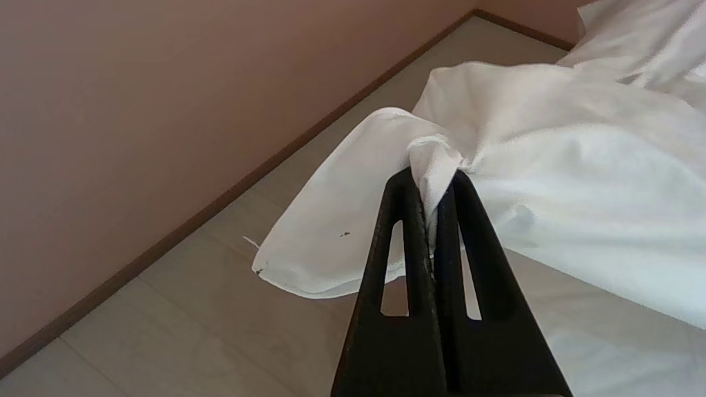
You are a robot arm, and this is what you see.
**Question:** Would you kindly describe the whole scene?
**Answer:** A black gripper reaches up from the bottom of the view and holds a bunched part of a white cloth, with one corner of the cloth hanging to the left. More white fabric spreads out on the right. Behind it are a pale floor and a pinkish wall with a brown baseboard along its bottom edge.

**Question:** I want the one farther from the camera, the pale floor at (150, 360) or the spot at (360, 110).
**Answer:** spot at (360, 110)

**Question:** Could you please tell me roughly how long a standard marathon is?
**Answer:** About 42.2 kilometres.

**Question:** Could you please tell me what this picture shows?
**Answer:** A black two-fingered gripper is pinching a piece of white cloth above a pale floor beside a pinkish wall.

